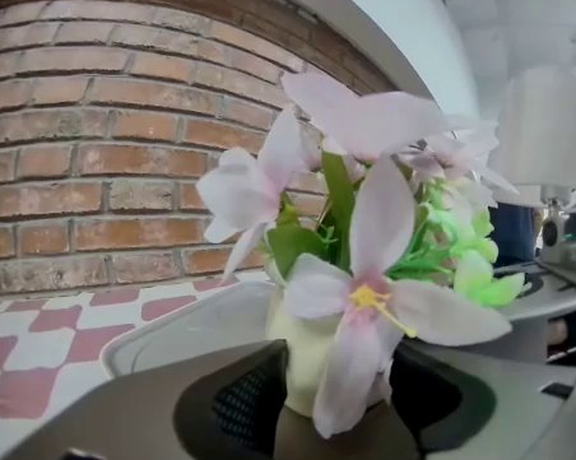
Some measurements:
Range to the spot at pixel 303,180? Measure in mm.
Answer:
I'd estimate 451 mm.
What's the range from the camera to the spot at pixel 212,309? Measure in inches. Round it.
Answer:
I'd say 8 in.
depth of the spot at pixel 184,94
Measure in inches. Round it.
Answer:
Close to 12 in.
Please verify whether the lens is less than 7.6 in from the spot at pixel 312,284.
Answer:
yes
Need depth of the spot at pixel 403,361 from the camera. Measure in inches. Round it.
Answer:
Estimated at 2 in.
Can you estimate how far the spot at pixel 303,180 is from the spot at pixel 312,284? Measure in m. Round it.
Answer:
About 0.40 m.
